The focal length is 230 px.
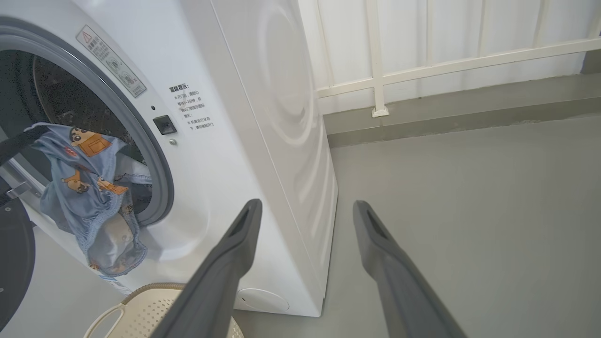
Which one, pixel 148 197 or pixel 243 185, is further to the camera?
pixel 148 197

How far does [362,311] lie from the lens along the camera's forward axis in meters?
0.40

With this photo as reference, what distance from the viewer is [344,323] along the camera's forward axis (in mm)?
397

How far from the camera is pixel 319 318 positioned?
41.6 cm

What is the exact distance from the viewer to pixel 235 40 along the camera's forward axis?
210 mm

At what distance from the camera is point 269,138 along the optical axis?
0.866 ft

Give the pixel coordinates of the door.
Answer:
(11, 267)

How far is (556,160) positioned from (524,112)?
19.6 centimetres

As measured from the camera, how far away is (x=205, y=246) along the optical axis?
1.053 ft

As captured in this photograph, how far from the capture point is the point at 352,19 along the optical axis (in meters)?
0.66

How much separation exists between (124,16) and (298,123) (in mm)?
242

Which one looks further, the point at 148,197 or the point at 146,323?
the point at 146,323

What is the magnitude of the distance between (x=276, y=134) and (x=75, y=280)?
2.529 ft

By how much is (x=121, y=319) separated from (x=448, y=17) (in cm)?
104.3

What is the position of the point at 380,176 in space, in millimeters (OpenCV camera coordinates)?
(228, 26, 659)

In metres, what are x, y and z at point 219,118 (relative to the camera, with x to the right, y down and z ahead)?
(-0.068, -0.041, 0.194)

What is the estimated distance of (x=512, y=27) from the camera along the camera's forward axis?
0.63 meters
